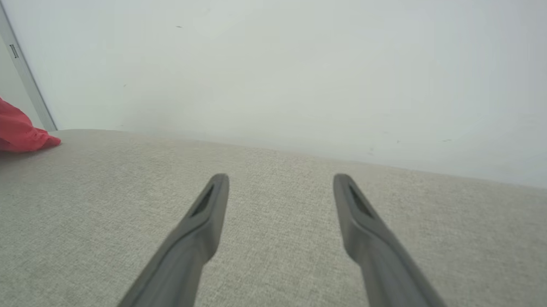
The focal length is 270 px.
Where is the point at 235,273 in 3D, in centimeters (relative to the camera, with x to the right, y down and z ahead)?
(-2.5, 7.9, 17.2)

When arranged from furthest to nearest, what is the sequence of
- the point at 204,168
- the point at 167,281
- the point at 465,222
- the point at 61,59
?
the point at 61,59 → the point at 204,168 → the point at 465,222 → the point at 167,281

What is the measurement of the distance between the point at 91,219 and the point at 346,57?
0.401 metres

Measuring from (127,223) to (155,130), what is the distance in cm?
50.6

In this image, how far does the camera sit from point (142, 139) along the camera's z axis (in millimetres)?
438

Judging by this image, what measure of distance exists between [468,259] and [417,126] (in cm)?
29.9

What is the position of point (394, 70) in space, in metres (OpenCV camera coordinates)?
(0.185, -0.128, 0.407)

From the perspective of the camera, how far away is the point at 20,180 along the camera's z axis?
31.6 cm

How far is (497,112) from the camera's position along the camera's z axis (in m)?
0.372

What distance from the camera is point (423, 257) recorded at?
17.3 centimetres

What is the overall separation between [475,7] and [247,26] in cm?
33.7

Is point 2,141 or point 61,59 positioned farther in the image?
point 61,59

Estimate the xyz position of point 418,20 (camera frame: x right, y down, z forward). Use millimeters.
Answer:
(202, -186, 369)

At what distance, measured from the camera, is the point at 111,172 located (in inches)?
12.49

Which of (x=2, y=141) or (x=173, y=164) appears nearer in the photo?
(x=173, y=164)

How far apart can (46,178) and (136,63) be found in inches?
15.19

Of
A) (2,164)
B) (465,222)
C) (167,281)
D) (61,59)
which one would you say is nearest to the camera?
(167,281)

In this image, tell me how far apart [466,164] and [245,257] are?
0.408 m

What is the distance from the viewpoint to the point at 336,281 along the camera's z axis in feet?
0.527

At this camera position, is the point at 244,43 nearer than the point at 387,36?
No

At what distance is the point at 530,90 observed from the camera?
345mm

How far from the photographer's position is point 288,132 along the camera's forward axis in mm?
526

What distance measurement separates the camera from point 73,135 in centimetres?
48.5
